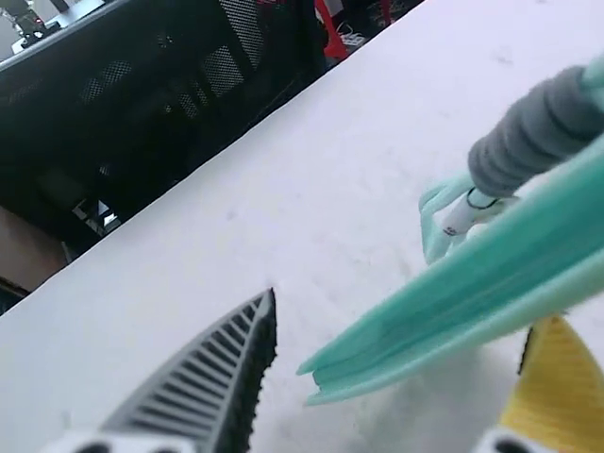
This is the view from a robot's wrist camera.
Less than 13 cm from the camera: is that where the point at (350, 401) is? Answer yes or no. no
Need depth of the point at (320, 118) from the camera. [centimetres] Leave out the unit. 49.8
How far back from the lens is the point at (322, 413) (centimetres)? Leave out the unit. 26.7
Would you say the point at (455, 377) sits under 50 cm away from the camera? Answer yes or no. yes
From the camera's point of view, is the point at (357, 286) more than 70 cm away? Answer yes or no. no
